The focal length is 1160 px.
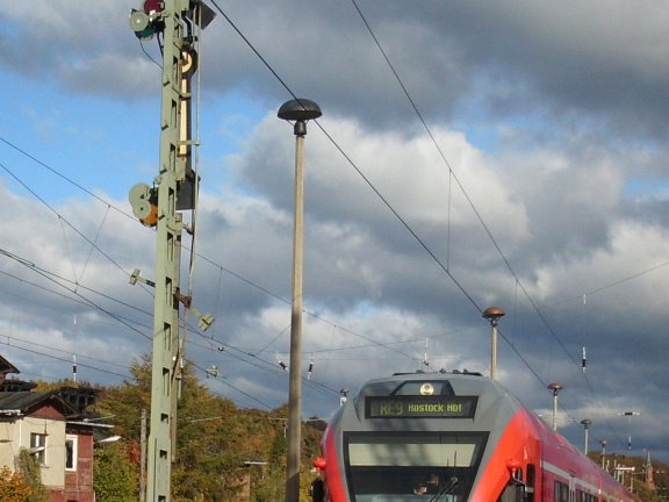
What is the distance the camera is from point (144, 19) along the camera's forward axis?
11745 millimetres

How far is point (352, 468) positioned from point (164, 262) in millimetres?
3506

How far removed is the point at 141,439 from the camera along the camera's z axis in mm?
51787

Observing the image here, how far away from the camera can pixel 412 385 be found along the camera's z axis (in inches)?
542

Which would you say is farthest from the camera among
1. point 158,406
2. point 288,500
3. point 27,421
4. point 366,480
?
point 27,421

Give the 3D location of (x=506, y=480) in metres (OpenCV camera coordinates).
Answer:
(1.90, 2.52, 12.80)

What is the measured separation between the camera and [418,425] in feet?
43.4

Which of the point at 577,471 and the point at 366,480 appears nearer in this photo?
the point at 366,480

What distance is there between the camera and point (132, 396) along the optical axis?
2266 inches

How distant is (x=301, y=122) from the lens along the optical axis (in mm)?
17576

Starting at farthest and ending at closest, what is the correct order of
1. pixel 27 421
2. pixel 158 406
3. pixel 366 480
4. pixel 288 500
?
1. pixel 27 421
2. pixel 288 500
3. pixel 366 480
4. pixel 158 406

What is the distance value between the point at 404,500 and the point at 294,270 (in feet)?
18.4

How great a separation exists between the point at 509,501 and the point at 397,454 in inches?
52.0

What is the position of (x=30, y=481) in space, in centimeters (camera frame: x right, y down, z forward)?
(-1176, 892, 4413)

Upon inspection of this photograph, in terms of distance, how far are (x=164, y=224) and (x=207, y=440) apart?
39.9 metres

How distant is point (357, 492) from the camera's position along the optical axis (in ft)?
42.2

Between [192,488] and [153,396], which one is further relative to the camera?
[192,488]

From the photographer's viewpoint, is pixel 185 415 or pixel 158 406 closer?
pixel 158 406

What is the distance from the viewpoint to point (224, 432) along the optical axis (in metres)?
50.9

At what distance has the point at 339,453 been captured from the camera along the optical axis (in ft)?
43.3

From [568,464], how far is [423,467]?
6176 mm

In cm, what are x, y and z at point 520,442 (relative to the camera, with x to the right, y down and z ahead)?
(213, 219, 1336)

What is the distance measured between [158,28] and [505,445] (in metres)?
5.86
